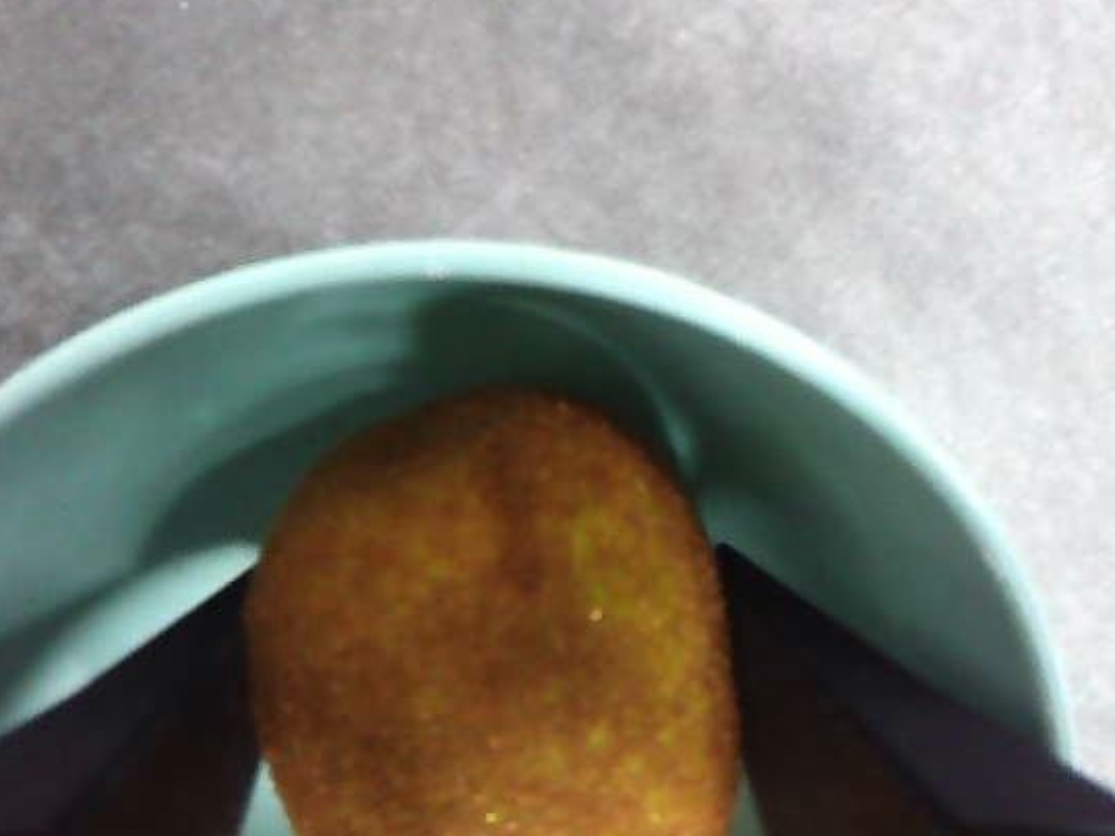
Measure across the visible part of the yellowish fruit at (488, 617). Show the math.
True span ≈ 5.1 cm
Opposite edges: (245, 617), (725, 617)
Span in pixels = 725 - 245 = 480 px
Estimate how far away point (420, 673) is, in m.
0.09
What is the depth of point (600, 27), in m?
0.13
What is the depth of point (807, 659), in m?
0.09
